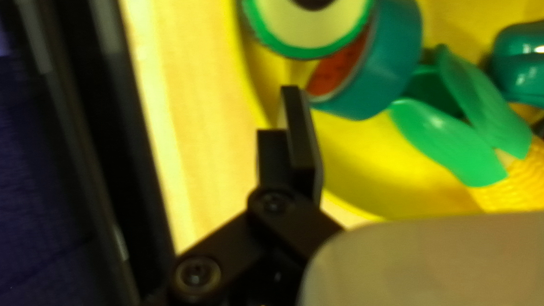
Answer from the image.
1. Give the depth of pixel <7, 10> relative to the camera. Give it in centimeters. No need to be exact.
About 13 cm.
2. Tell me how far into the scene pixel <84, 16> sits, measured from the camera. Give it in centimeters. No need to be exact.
About 15 cm.
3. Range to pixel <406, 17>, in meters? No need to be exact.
About 0.16 m.
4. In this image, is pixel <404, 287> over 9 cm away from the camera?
No.
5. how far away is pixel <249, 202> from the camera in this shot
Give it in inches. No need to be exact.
About 4 in.
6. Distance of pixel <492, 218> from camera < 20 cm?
Yes.
